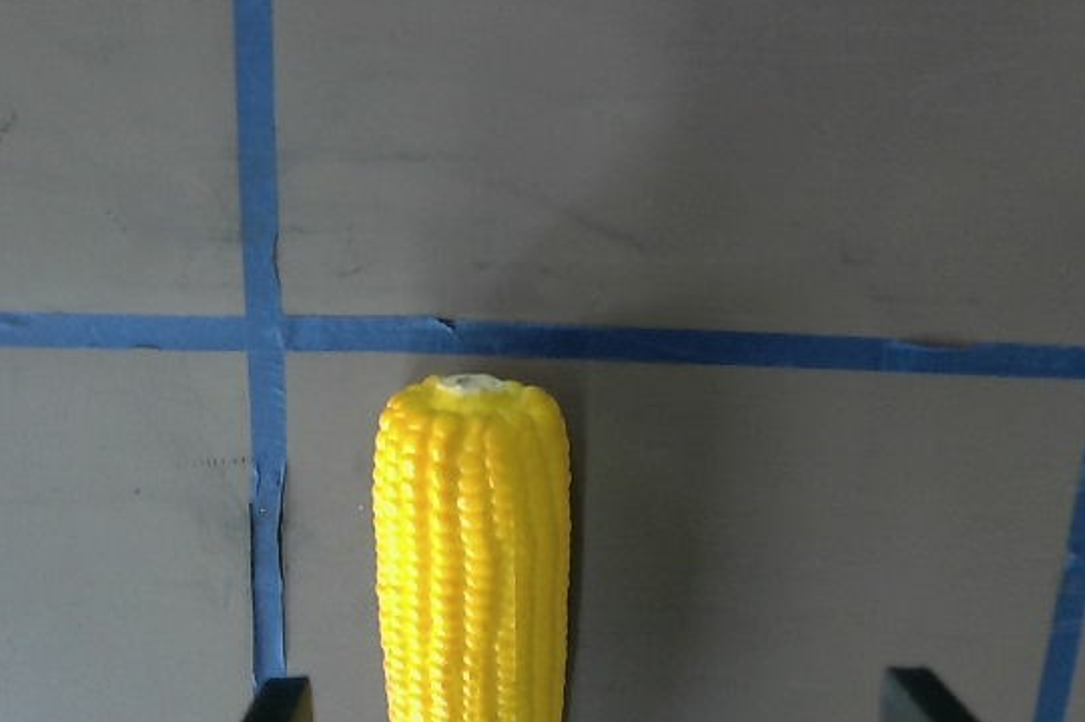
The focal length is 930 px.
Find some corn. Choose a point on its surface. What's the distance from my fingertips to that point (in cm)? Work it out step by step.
Where the fingertips would meet: at (588, 695), depth ~ 16.0 cm
Corn: at (474, 448), depth ~ 22.4 cm
Ahead = object depth - fingertip depth = 22.4 - 16.0 = 6.4 cm
Right of the fingertips ~ -2.3 cm
Down from the fingertips ~ -3.6 cm
Distance = sqrt(ahead**2 + right**2 + down**2) = sqrt(6.4**2 + (-2.3)**2 + (-3.6)**2) = 7.7 cm
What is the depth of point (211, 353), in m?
0.265
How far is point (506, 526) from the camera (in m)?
0.227
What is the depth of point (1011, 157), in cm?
25.0
